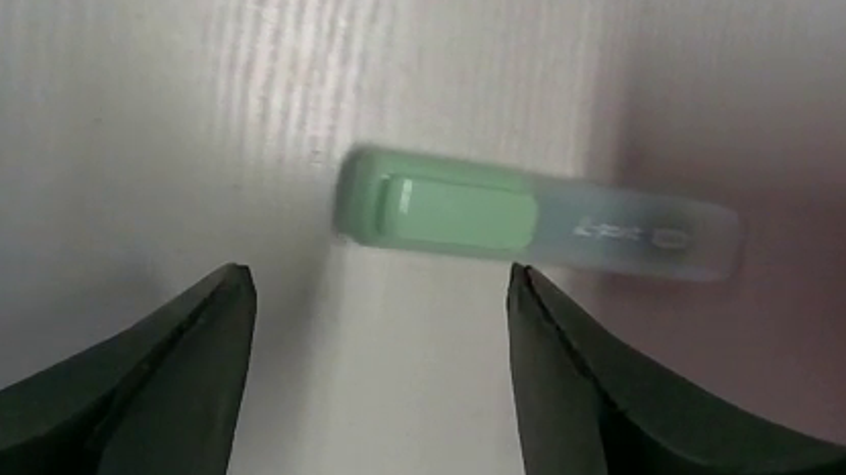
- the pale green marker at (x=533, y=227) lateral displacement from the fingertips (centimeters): 3.7 to the right
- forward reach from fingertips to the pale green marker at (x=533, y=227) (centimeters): 4.2
